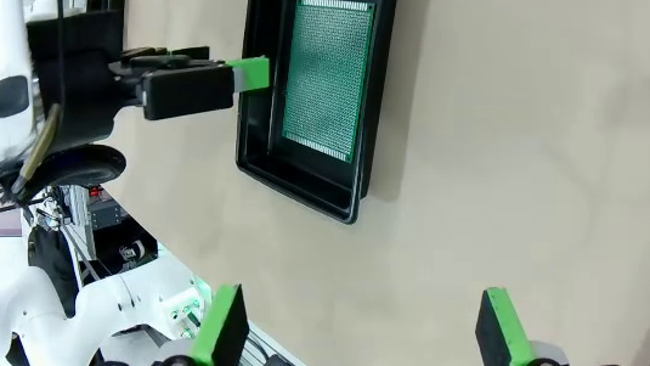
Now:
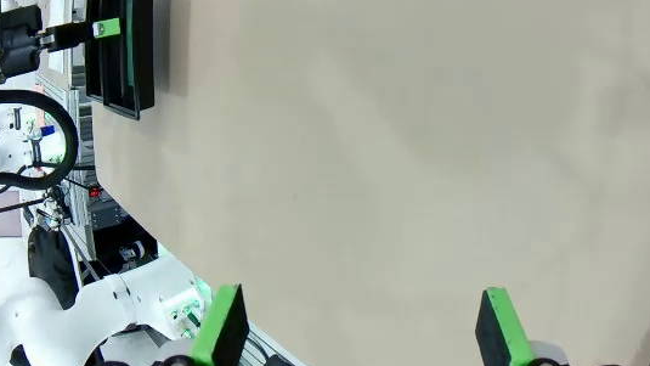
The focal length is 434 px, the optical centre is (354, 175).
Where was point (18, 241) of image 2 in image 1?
[19, 240]
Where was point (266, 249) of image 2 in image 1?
[267, 250]
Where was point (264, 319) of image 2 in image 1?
[264, 320]
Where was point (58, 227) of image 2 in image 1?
[58, 227]
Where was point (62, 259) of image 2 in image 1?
[62, 259]
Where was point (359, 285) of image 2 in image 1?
[360, 285]
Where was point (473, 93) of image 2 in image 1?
[474, 93]
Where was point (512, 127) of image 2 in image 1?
[513, 127]
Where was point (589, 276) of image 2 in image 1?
[590, 277]
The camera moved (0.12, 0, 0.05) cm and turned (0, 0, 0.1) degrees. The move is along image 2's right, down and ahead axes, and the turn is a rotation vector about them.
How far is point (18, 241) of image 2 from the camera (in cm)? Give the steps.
Match in image 1: (19, 240)
Lens distortion: too large to triangulate
Estimated depth ~ 235.3 cm
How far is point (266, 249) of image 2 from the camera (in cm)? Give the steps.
Match in image 1: (267, 250)
Lens distortion: small
Without the rotation = (267, 250) rotated by (0, 0, -0.1) degrees = (267, 250)
Shift in x = 267 - 266 = 1 px, too small to triangulate
Estimated depth ~ 42.8 cm
